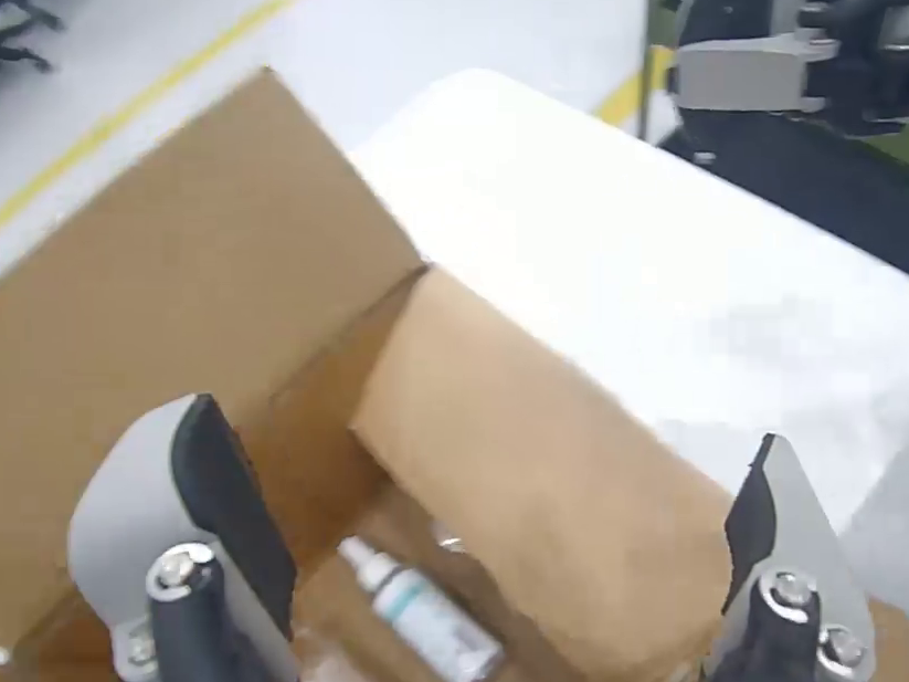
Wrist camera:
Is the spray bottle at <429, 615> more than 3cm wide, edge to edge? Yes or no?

Yes.

